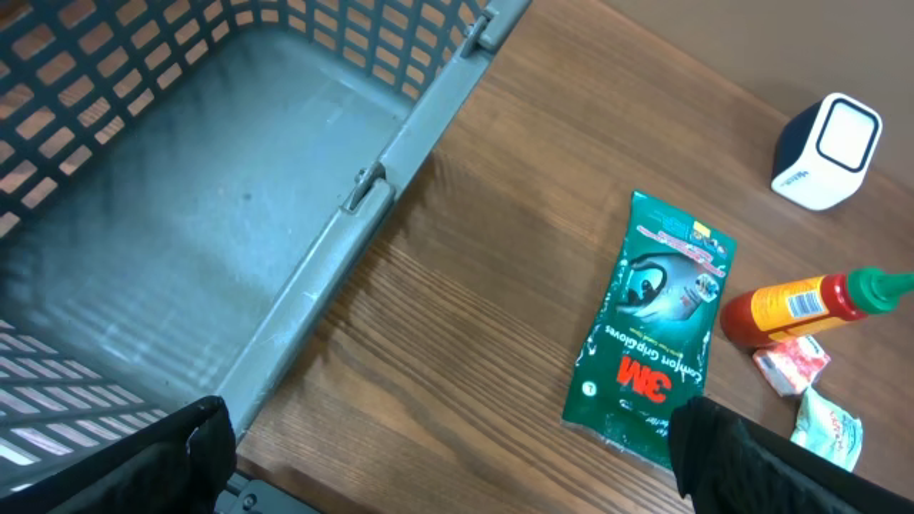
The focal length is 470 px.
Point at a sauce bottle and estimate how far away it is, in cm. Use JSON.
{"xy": [776, 313], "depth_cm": 46.9}
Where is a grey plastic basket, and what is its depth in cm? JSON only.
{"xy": [202, 113], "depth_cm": 44.9}
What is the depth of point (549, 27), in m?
0.630
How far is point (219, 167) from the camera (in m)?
0.435
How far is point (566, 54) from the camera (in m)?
0.620
